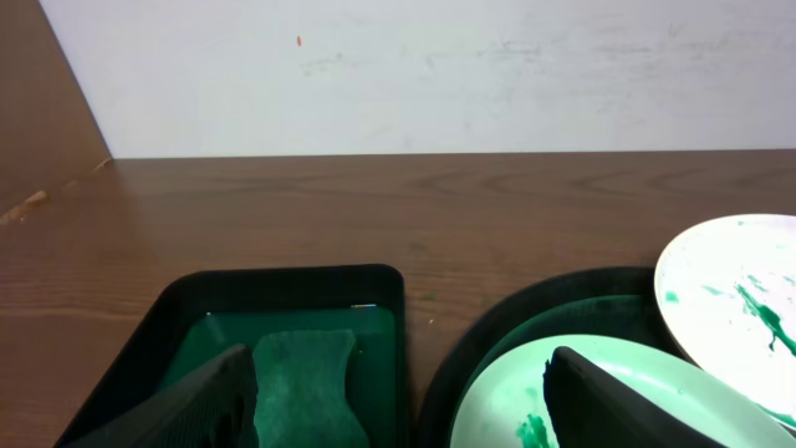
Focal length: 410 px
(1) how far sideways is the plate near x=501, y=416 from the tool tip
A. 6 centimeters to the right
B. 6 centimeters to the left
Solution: A. 6 centimeters to the right
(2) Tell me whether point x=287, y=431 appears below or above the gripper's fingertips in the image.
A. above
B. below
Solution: B. below
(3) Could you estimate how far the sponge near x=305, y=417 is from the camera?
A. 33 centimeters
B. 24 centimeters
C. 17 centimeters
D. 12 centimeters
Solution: B. 24 centimeters
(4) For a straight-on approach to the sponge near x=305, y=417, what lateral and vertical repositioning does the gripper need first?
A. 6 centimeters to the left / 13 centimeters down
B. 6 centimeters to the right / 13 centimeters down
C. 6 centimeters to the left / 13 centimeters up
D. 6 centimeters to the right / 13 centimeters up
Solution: A. 6 centimeters to the left / 13 centimeters down
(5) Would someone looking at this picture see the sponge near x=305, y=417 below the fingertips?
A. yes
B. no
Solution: A. yes
